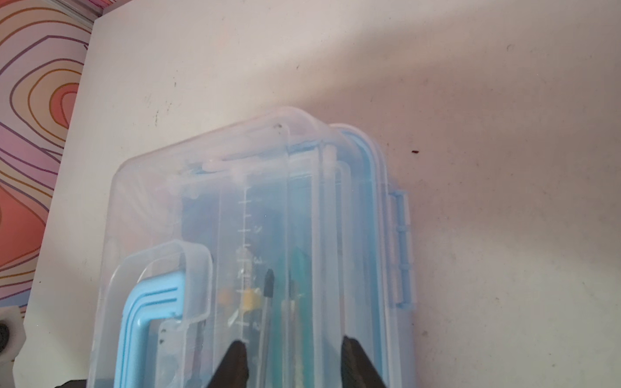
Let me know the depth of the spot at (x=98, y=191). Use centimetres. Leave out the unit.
43.8
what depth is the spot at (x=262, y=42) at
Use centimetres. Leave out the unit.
30.3
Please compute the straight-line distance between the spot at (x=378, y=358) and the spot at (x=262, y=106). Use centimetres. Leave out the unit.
23.1
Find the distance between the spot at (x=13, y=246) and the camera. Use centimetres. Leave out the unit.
53.5
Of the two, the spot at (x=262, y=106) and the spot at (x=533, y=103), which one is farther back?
spot at (x=262, y=106)
